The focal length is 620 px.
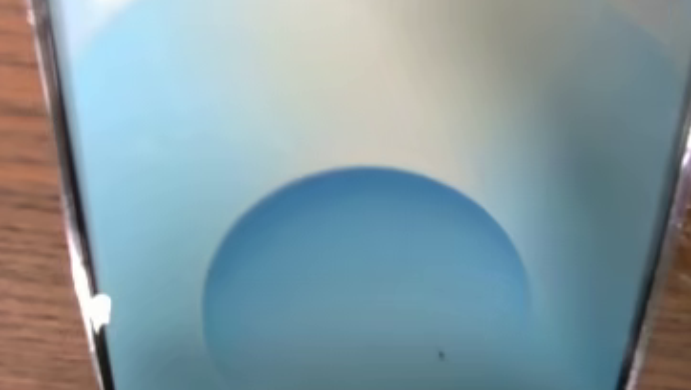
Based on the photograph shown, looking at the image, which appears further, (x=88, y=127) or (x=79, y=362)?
(x=79, y=362)

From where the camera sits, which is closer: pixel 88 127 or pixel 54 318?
pixel 88 127

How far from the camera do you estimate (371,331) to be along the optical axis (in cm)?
7.1

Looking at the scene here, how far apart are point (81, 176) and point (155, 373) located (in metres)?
0.024

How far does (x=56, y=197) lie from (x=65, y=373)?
27 mm

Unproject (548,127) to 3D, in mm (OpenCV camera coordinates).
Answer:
(22, -7, 66)

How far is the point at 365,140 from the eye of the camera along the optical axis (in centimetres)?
6.6

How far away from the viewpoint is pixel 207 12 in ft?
0.208

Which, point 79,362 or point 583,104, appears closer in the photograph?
point 583,104

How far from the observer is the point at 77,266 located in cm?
8.4

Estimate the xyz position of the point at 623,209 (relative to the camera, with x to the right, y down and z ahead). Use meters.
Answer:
(0.032, 0.002, 0.069)

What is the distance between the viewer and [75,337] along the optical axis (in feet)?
0.287

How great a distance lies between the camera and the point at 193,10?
0.063 m

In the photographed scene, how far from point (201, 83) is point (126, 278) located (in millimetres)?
23

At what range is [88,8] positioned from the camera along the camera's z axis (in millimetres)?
63

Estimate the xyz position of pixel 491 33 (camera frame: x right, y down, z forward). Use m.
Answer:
(0.015, -0.016, 0.064)

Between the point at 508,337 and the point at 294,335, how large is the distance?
2.5 cm

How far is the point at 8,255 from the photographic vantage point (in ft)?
0.274

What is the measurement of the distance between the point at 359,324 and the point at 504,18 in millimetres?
37

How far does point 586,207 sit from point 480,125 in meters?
0.016

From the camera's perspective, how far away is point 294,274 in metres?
0.069
